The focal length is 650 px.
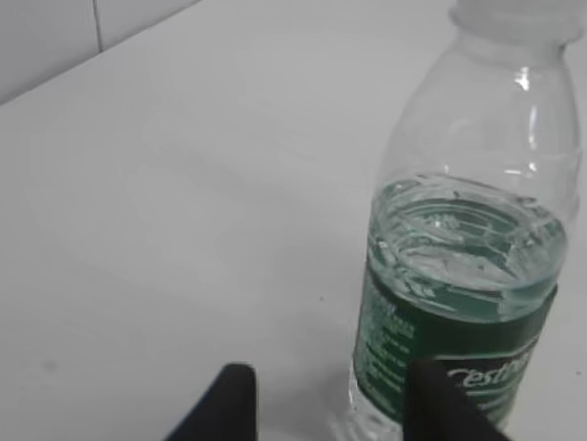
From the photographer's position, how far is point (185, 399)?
0.239m

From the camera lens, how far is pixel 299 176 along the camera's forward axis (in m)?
0.378

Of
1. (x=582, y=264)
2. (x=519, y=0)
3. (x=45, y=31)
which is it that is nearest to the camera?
(x=519, y=0)

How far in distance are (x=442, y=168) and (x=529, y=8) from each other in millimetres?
43

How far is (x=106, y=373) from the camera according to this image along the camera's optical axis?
24.6cm

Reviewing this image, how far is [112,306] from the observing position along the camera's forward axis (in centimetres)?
27.4

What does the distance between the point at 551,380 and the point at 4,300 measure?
0.222m

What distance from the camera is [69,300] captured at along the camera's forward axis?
0.275 m

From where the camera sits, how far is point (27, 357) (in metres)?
0.250

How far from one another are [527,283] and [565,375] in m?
0.101

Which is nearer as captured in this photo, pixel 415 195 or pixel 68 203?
pixel 415 195

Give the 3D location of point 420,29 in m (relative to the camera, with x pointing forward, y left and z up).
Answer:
(0.608, -0.119, 0.178)

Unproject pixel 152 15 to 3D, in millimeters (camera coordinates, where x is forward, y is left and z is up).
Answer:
(583, 124, 181)

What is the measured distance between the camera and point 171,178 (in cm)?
36.1

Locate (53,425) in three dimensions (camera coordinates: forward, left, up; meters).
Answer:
(0.227, 0.081, -0.070)

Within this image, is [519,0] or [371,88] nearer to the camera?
[519,0]

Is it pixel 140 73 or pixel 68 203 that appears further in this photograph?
pixel 140 73

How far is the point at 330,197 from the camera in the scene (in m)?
0.360

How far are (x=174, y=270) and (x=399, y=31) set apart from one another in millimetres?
391

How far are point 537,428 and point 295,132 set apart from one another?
0.802ft

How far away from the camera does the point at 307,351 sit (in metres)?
0.262

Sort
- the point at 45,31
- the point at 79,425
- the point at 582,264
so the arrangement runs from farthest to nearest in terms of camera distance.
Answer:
the point at 45,31 > the point at 582,264 > the point at 79,425

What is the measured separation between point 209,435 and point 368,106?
39.3cm
